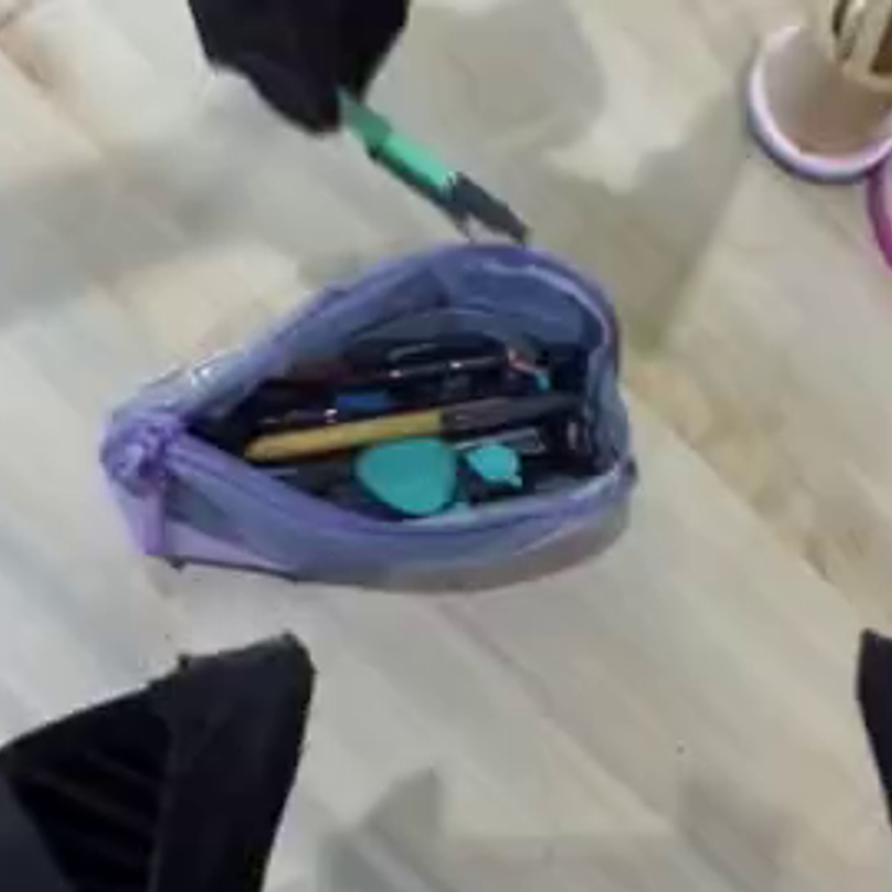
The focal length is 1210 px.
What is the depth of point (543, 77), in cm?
58.4
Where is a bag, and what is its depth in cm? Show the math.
Pixel: (219, 513)
Opposite edges: (105, 447), (621, 390)
Size in the image = √((621 - 105)² + (447 - 390)²) = 519 px
True size ≈ 20.8 cm
Distance = focal length × true size / size in the image = 1210 × 20.8 / 519 = 48.5 cm
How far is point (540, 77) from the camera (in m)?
0.584
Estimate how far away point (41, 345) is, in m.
0.525
